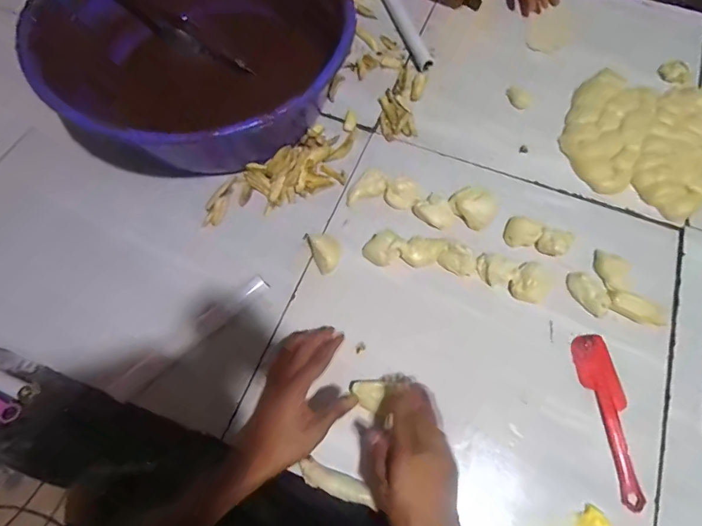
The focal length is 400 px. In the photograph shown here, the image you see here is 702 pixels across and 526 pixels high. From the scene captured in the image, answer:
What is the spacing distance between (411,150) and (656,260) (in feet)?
1.279

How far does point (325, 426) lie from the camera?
40.6 centimetres

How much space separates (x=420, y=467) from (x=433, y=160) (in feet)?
1.455

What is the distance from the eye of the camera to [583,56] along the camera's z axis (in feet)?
2.451

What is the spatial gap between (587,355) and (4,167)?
88.4 centimetres

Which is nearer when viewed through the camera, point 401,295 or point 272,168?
point 401,295

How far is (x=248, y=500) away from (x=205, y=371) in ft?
0.594

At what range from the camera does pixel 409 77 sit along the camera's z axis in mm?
677

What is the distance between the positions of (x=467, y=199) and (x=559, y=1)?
19.09 inches

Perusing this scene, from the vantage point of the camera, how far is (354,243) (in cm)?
57.5

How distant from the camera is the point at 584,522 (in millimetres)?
423

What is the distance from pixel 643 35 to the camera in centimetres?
71.5

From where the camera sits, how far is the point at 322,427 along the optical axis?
405mm

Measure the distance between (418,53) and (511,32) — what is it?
0.729ft

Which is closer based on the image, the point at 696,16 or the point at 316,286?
the point at 316,286

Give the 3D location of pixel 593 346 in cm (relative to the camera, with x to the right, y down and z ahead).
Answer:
(31.8, 10.9, 49.9)

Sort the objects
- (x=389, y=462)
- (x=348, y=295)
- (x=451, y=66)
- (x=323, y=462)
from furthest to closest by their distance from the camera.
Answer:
(x=451, y=66), (x=348, y=295), (x=323, y=462), (x=389, y=462)

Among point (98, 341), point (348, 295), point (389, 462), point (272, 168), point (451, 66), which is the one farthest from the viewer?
point (451, 66)

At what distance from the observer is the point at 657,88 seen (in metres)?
0.652

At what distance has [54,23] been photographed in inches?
21.72

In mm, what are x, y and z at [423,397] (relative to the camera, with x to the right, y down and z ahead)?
(82, 152, 442)

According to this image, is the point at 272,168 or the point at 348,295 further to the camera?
the point at 272,168

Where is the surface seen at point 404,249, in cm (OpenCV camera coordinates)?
(7.5, -1.8, 54.7)
